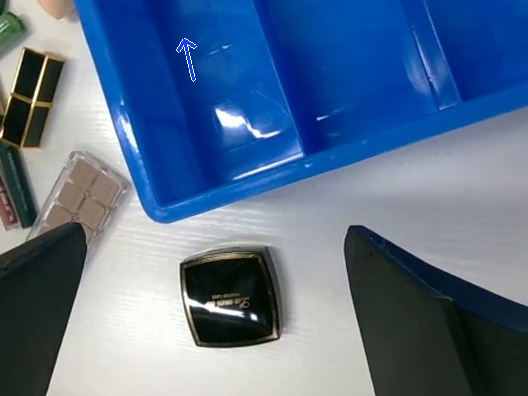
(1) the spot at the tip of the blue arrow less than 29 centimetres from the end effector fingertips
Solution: yes
